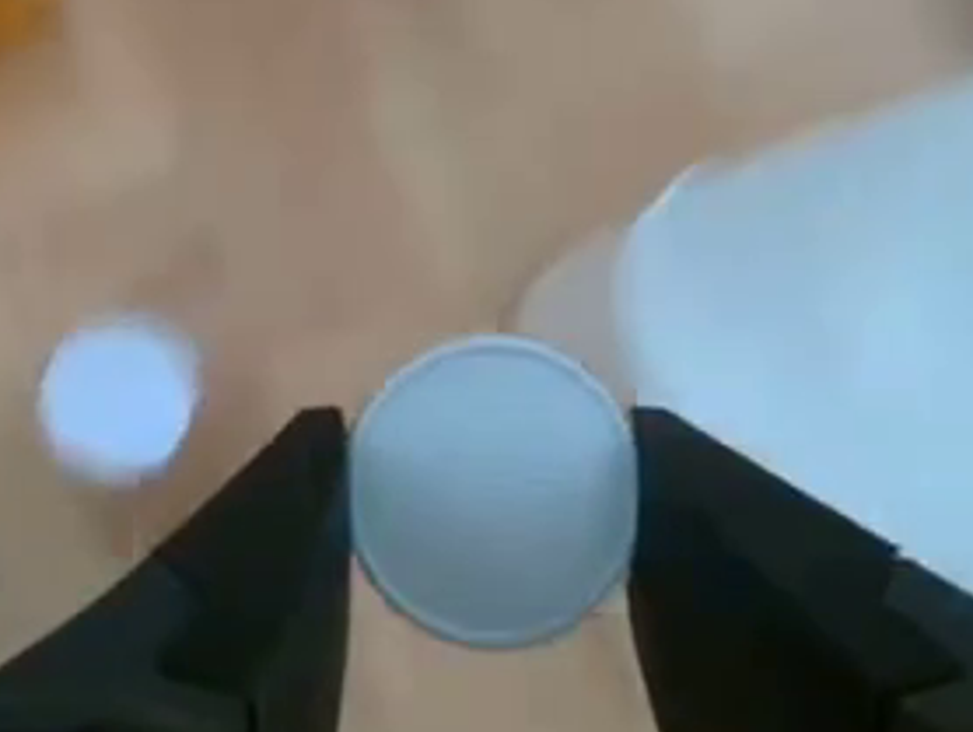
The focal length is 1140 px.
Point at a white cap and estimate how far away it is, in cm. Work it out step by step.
Location: (491, 450)
Edge pixels: (493, 337), (493, 646)
Span in pixels = 646 - 337 = 309 px
True span ≈ 2.5 cm
Depth = focal length * true span / span in pixels = 1140 * 2.5 / 309 = 9.2 cm
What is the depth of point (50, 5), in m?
0.260
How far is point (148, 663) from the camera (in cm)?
6.2
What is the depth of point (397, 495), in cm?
9.4
